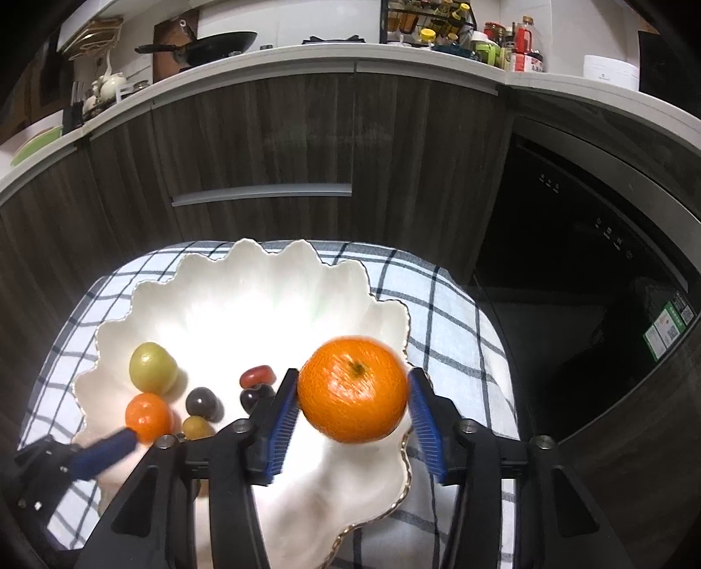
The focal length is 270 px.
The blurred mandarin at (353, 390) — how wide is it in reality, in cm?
approx. 4.3 cm
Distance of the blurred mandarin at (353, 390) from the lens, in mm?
approx. 91 mm
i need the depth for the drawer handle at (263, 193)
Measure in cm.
approx. 68.1 cm
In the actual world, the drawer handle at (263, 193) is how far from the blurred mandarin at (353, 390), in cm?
approx. 72.6 cm
